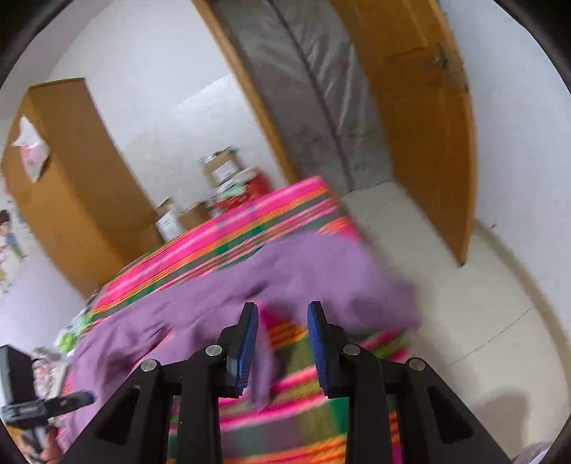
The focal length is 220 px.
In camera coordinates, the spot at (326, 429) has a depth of 13.6 centimetres.
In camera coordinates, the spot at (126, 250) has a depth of 106.5 centimetres.
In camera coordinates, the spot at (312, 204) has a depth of 42.1 centimetres.
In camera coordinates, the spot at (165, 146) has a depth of 117.7 centimetres.
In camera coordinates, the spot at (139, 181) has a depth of 129.6 centimetres.
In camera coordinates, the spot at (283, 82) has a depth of 120.2 centimetres.
